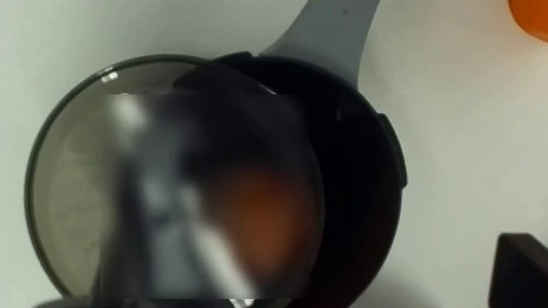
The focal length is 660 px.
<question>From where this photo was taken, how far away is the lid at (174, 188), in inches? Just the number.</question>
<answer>8.9</answer>
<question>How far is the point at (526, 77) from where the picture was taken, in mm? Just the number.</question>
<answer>366</answer>
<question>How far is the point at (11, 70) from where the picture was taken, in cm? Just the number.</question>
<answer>29.3</answer>
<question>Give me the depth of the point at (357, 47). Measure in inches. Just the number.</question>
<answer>10.2</answer>
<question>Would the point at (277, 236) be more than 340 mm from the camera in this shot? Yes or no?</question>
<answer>No.</answer>
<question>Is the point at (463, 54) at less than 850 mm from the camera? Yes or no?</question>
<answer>Yes.</answer>
